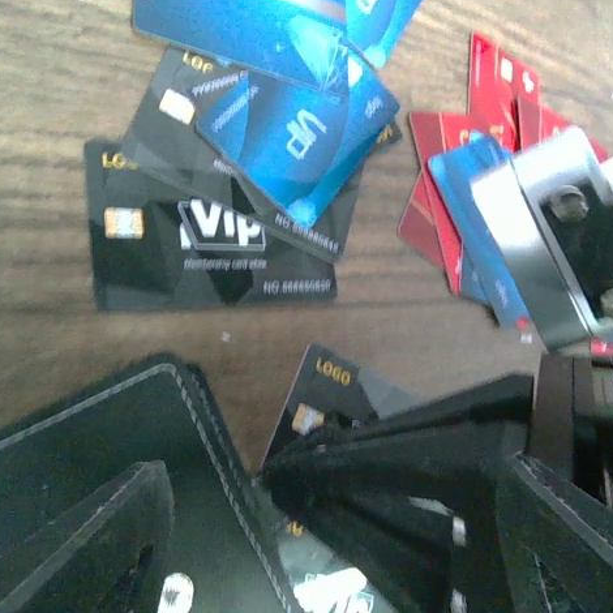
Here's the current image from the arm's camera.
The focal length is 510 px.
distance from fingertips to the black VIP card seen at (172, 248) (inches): 4
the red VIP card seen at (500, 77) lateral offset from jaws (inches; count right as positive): +4
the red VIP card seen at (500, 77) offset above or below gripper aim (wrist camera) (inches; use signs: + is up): +3
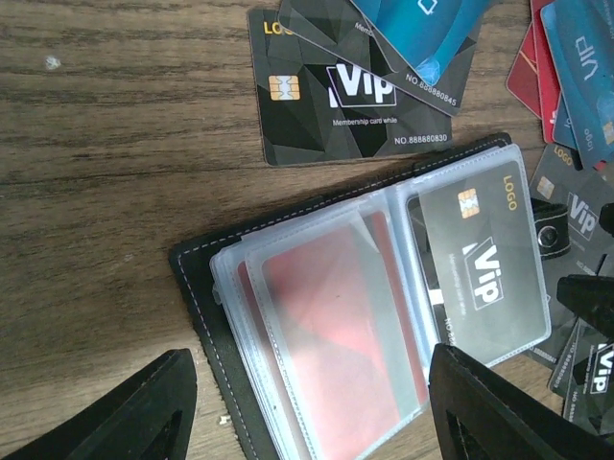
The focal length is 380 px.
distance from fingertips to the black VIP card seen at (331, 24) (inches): 5
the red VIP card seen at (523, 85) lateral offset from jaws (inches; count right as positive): +4
